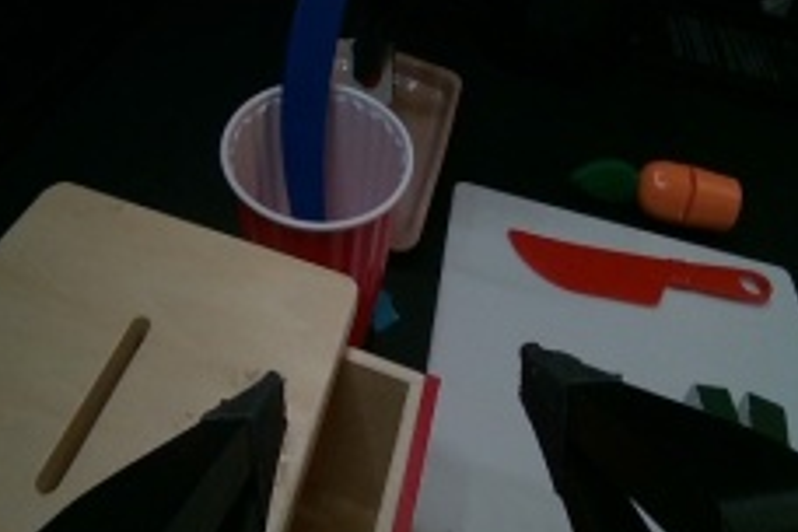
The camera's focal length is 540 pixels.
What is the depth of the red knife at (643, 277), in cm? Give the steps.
Actual size ≈ 17.6 cm
Edges: (522, 257), (767, 299)
Size in the image = √((767 − 522)² + (299 − 257)²) = 249 px
Depth = focal length × actual size ÷ size in the image = 540 × 17.6 ÷ 249 = 38.2 cm
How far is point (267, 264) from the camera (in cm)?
22.2
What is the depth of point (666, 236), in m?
0.42
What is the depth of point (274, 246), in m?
0.25
